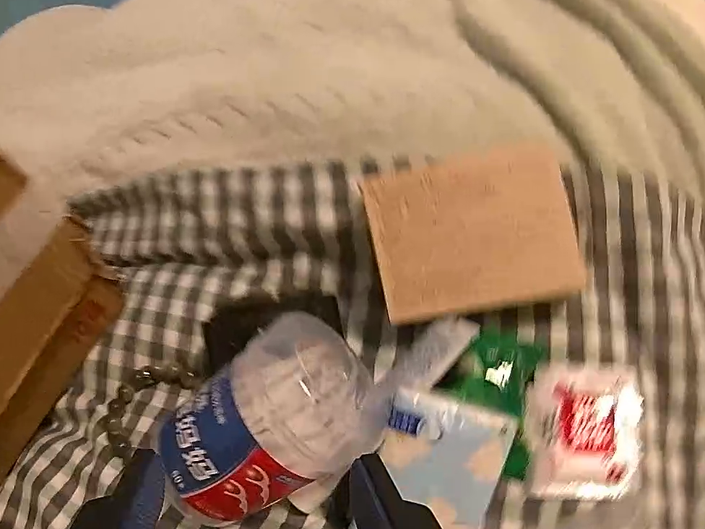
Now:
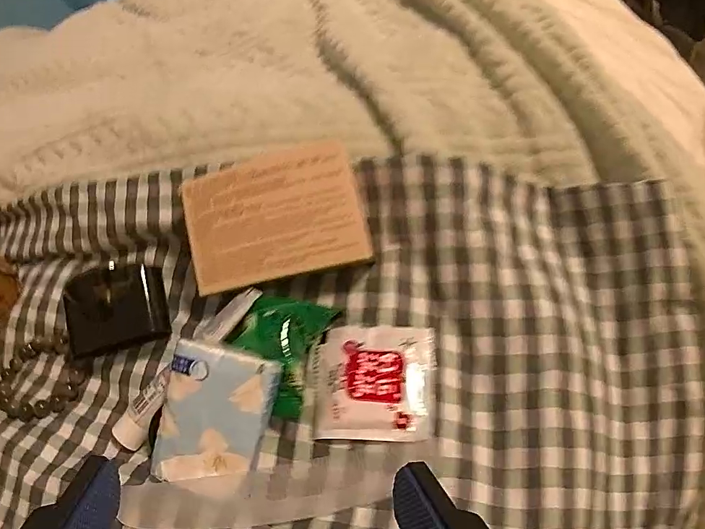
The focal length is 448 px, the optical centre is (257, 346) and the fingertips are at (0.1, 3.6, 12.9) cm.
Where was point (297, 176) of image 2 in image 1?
[503, 184]
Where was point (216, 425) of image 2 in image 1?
[444, 494]
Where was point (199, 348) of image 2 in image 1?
[426, 402]
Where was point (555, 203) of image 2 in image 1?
out of view
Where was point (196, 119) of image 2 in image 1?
[351, 103]
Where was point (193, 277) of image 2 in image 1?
[374, 297]
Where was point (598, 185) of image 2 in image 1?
out of view
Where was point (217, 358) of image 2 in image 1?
[450, 416]
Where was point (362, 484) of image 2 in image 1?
out of view
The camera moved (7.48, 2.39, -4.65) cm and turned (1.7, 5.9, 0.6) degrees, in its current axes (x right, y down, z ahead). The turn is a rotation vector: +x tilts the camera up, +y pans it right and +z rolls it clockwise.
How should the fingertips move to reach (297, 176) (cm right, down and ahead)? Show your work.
Match in image 1: (503, 184)
Lens distortion: too large to triangulate
Depth ~ 23.5 cm
Right of the camera ~ 2.2 cm
Down from the camera ~ -9.4 cm
Offset = (right, down, depth) - fingertips = (2.2, -9.4, 23.5) - (0.1, 3.6, 12.9) = (2.1, -13.0, 10.6) cm
Between the fingers? no
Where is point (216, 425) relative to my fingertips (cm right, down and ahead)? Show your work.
Match in image 1: (444, 494)
Lens distortion: too large to triangulate
Depth ~ 20.7 cm
Right of the camera = (x - centre x) * depth / focal length = (216 - 257) * 20.7 / 448 = -1.9 cm
Down from the camera = (y - centre y) * depth / focal length = (425 - 346) * 20.7 / 448 = 3.7 cm
Offset = (right, down, depth) - fingertips = (-1.9, 3.7, 20.7) - (0.1, 3.6, 12.9) = (-2.0, 0.1, 7.8) cm
Between the fingers? no
